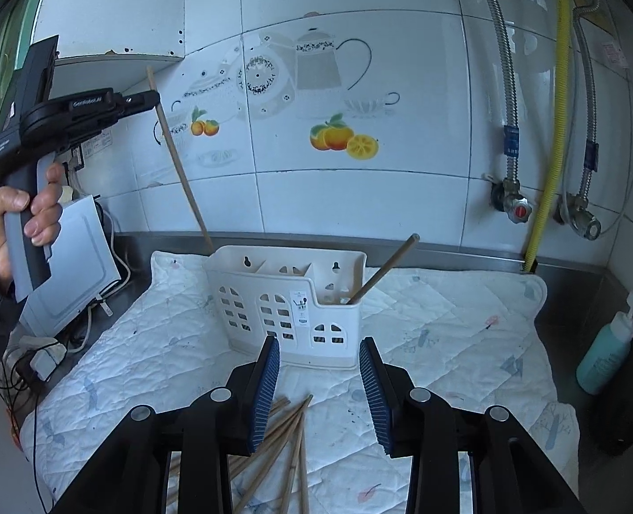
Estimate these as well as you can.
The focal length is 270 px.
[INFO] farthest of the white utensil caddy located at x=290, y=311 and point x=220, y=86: point x=220, y=86
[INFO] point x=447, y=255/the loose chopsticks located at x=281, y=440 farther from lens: point x=447, y=255
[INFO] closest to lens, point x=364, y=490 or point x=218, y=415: point x=218, y=415
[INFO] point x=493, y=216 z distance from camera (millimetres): 344
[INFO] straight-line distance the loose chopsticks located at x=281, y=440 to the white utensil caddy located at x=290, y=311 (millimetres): 147
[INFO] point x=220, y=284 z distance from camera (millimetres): 321
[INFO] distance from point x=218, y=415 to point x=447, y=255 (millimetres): 382
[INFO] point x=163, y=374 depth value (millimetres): 330
